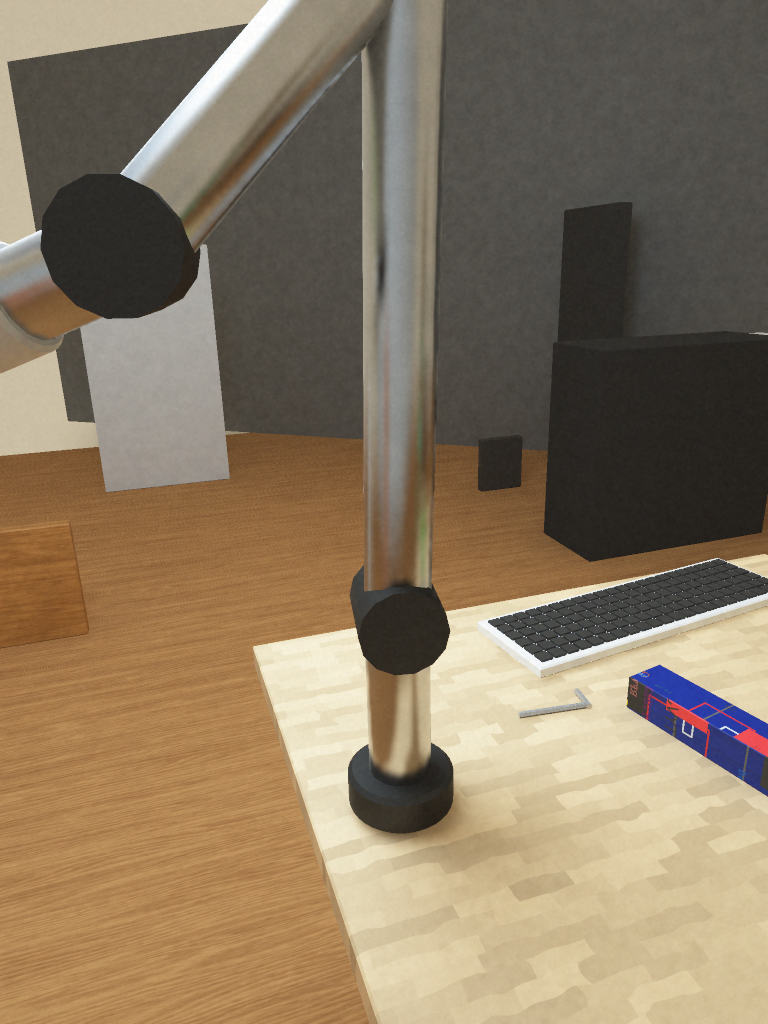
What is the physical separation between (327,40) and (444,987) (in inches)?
22.93

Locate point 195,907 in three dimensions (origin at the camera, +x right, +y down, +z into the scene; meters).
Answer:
(-0.348, 0.730, 1.325)

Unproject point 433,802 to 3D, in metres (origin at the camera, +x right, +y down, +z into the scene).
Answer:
(0.041, 0.240, 0.593)

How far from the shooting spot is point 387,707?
0.58 meters

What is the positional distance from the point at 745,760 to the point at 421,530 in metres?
0.38

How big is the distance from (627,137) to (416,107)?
13.039ft

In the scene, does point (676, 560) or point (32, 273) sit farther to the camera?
point (676, 560)

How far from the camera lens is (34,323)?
402 millimetres

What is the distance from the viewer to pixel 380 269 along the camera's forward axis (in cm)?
47.3

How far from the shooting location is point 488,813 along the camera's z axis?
0.62 meters

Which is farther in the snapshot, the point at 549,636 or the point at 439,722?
the point at 549,636

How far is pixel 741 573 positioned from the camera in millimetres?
1032

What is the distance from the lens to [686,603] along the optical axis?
37.24 inches

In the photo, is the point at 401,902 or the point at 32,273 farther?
the point at 401,902

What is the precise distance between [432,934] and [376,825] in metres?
0.10

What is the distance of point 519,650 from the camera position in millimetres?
848

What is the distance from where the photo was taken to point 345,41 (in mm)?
408

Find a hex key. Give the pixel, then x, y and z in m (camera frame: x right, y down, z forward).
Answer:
(558, 708), at (0.182, 0.205, 0.750)
